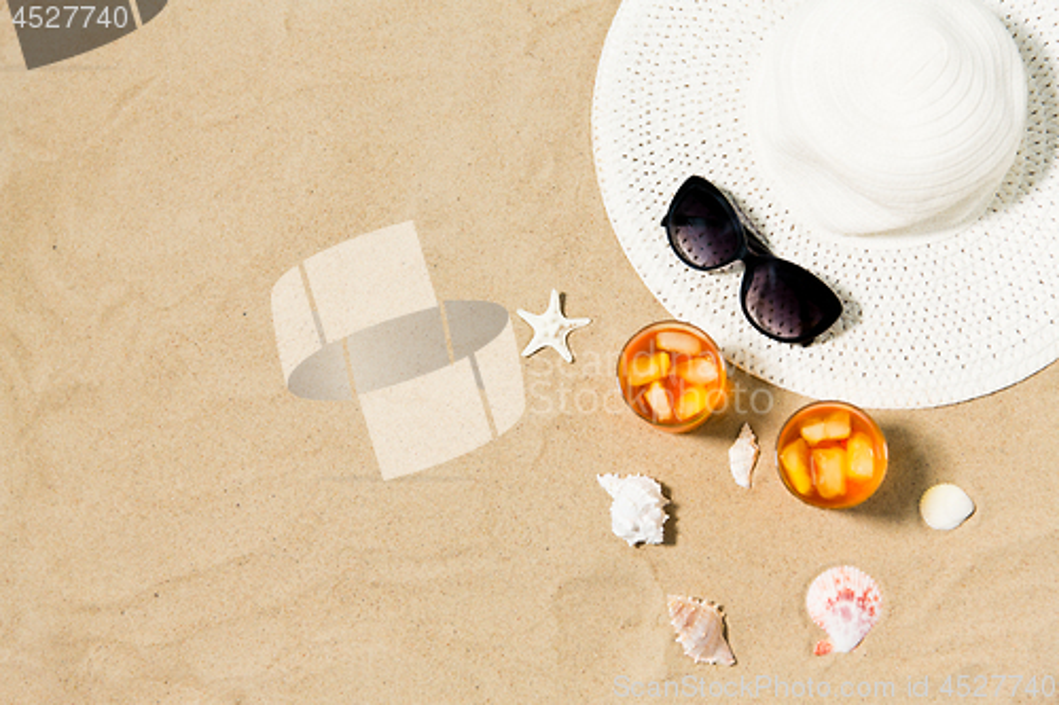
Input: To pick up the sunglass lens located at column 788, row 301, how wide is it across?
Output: 6.5 cm
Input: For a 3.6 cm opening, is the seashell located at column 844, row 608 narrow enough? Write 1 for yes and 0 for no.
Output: 0
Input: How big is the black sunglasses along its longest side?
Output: 13.2 cm
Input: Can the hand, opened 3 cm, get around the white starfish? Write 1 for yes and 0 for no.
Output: 0
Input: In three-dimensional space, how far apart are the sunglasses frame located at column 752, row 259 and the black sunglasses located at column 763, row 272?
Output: 1.1 cm
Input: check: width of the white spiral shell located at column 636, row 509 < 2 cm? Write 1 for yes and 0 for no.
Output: 0
